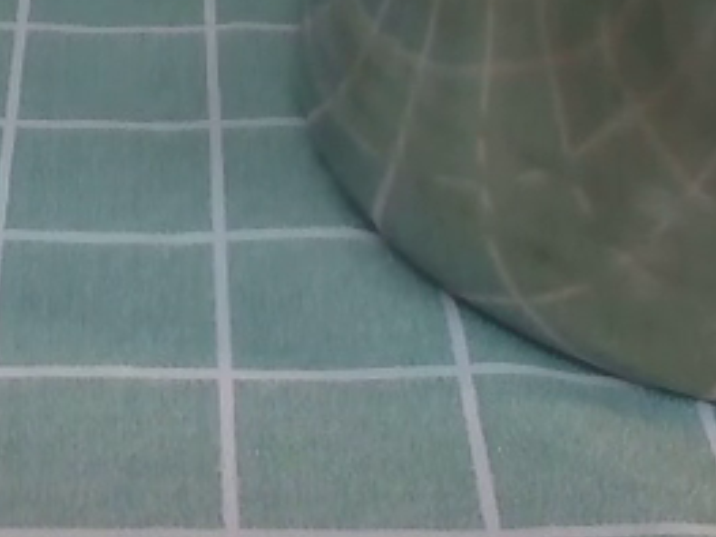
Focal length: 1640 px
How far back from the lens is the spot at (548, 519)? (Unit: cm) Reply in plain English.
The range from the camera to the spot at (548, 519) is 31.7 cm.
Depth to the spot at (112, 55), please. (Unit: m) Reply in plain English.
The camera is separated from the spot at (112, 55) by 0.413 m.
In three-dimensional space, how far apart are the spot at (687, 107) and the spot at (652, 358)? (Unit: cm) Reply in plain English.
The spot at (687, 107) and the spot at (652, 358) sit about 6.4 cm from each other.
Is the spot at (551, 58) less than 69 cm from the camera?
yes
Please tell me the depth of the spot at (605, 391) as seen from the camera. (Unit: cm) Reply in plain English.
Seen from the camera, the spot at (605, 391) lies at a depth of 34.4 cm.
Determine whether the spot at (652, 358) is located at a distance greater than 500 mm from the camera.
no
